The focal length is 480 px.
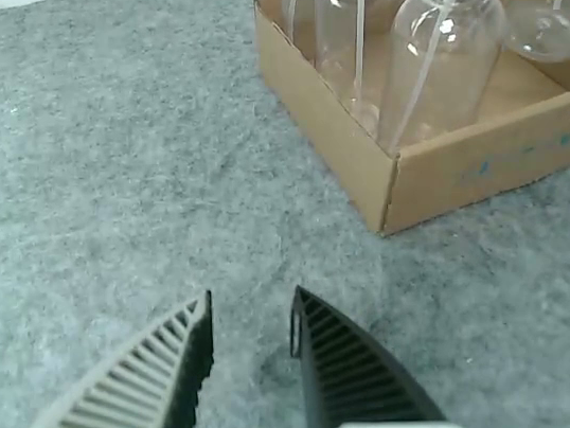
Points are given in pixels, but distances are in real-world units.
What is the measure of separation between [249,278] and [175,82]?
0.562ft

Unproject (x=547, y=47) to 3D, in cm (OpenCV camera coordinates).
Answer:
(15.9, -10.1, 30.2)

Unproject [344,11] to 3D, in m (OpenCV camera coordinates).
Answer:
(0.027, -0.092, 0.220)

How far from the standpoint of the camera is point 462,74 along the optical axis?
0.627 ft

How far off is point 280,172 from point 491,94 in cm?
14.2

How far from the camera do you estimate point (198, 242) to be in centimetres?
23.8

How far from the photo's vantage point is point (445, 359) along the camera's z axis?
0.197 m

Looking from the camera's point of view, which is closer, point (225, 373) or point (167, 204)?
point (225, 373)

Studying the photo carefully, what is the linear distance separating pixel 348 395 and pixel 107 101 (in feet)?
0.936

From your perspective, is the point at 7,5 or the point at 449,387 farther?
the point at 7,5

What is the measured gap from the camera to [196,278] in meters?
0.224

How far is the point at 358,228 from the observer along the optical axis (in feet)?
0.789

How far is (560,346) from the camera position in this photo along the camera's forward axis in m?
0.200

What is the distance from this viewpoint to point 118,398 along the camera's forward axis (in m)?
0.086

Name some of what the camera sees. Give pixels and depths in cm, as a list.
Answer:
- box [403, 170]: 19.7 cm

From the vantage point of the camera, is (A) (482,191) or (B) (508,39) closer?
(A) (482,191)

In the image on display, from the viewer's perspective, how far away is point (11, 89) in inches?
13.22

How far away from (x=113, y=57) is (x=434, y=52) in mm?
256
